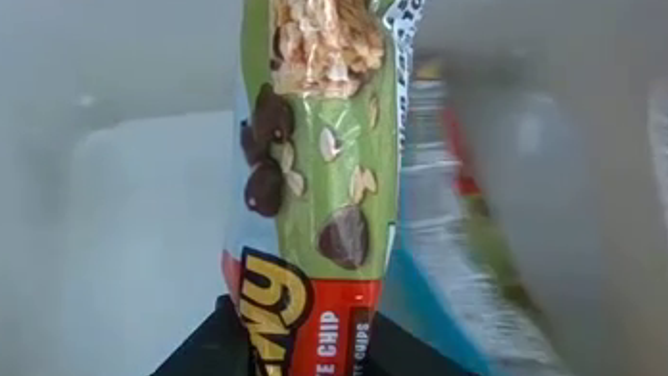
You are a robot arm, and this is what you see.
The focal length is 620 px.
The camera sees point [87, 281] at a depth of 0.211 meters.
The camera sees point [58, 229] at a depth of 0.215 meters.
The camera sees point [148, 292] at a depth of 0.208 meters.
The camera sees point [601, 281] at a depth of 0.190 meters.
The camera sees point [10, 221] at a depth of 0.191 meters.
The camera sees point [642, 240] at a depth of 0.167 meters.
